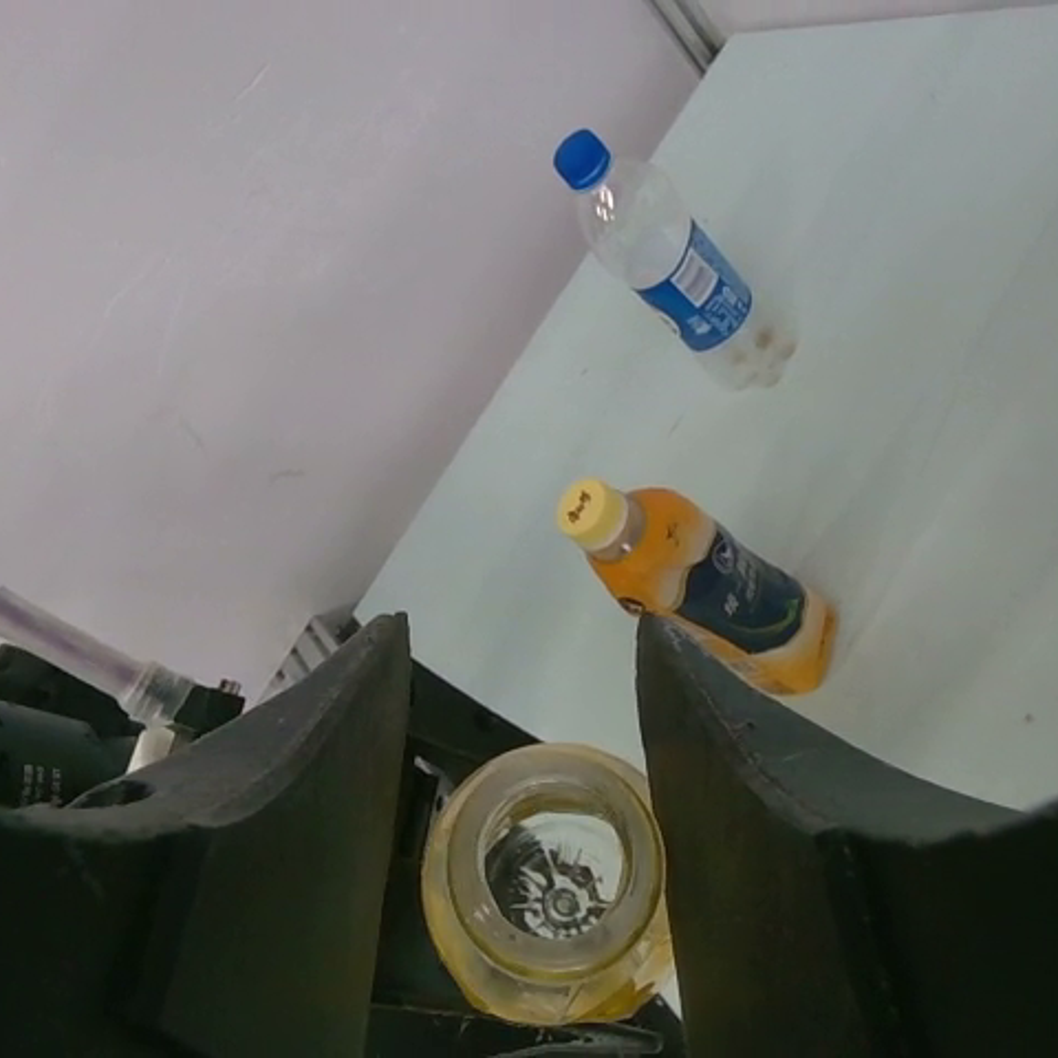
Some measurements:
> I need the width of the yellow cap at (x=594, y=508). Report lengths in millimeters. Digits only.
31
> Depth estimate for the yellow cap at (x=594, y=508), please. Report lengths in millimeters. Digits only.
392
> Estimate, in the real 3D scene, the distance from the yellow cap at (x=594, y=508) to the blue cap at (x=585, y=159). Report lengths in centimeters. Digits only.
23.3
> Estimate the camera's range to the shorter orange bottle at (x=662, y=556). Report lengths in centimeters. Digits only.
40.9
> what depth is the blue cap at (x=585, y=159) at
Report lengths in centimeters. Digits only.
50.0
